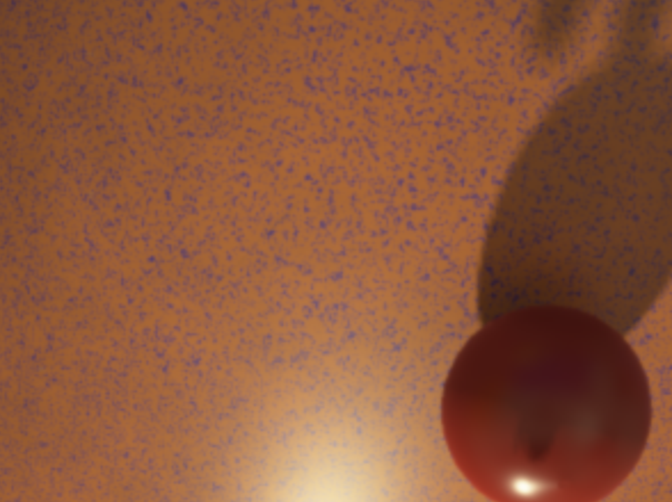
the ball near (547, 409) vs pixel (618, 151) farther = pixel (618, 151)
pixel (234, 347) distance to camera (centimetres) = 20.7
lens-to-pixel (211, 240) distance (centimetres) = 19.2
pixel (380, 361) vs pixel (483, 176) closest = pixel (483, 176)
